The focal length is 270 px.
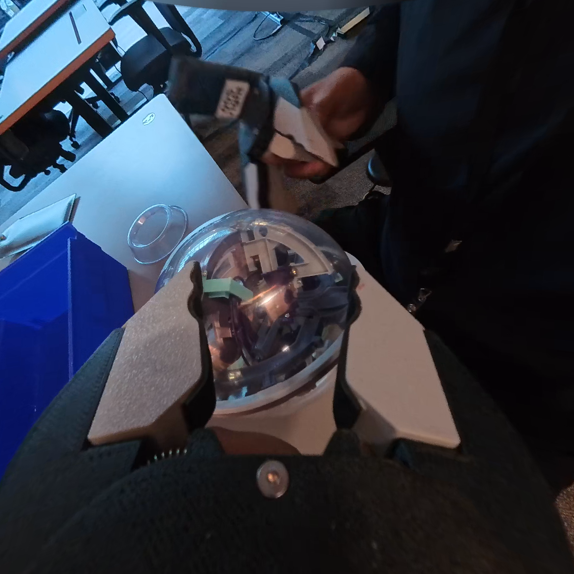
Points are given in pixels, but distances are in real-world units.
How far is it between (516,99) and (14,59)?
2.99 m

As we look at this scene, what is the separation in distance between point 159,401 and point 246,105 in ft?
1.07

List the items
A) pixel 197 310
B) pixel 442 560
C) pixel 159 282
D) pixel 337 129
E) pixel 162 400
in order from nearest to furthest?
pixel 442 560 → pixel 162 400 → pixel 197 310 → pixel 159 282 → pixel 337 129

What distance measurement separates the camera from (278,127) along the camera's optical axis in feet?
0.85

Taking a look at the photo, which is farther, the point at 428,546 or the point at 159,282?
the point at 159,282

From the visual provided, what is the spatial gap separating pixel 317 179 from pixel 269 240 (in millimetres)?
219

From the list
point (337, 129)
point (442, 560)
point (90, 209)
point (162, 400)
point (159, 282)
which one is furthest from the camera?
point (90, 209)

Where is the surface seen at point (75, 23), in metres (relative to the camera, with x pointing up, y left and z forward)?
(1.511, 1.219, 1.514)

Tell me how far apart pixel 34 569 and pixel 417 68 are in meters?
0.33

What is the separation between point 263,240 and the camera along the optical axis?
173 mm

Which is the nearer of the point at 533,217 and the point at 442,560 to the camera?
the point at 442,560

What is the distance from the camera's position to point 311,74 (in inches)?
70.74

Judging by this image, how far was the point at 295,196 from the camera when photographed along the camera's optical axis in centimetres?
141.2

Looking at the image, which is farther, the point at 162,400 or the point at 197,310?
the point at 197,310

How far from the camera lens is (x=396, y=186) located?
31.2cm

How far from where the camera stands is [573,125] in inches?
6.65

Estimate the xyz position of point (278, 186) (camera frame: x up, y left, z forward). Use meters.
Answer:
(0.115, 0.012, 0.312)

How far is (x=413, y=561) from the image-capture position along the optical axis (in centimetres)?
4.1

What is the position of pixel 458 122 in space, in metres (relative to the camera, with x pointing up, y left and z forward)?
(0.128, -0.133, 0.218)

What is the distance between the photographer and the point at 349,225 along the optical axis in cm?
48.7

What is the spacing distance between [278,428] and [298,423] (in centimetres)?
2.1

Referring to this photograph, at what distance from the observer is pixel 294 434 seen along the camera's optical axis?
249 mm

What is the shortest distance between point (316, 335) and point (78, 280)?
0.30 meters
